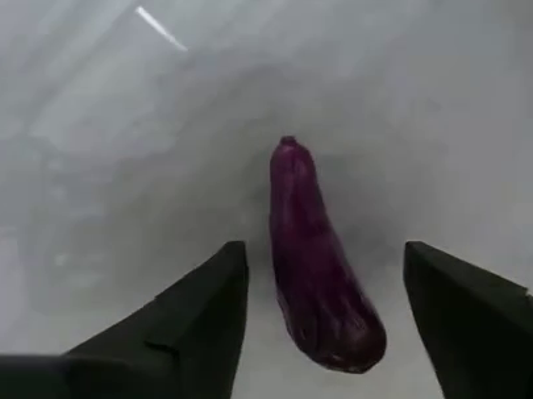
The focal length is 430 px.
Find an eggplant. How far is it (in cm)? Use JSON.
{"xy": [316, 262], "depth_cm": 8.7}
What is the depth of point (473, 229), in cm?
11.4
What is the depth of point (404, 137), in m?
0.11
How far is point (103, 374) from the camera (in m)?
0.04
